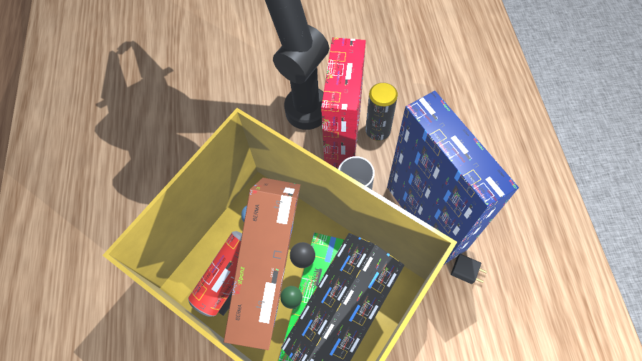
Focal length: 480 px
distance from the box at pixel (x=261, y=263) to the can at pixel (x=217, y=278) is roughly 0.173 metres
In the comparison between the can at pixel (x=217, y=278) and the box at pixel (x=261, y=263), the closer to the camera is the box.
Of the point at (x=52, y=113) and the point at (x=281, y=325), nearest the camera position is the point at (x=281, y=325).
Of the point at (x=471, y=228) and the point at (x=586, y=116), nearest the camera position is the point at (x=471, y=228).
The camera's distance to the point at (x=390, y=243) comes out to 0.825 metres.
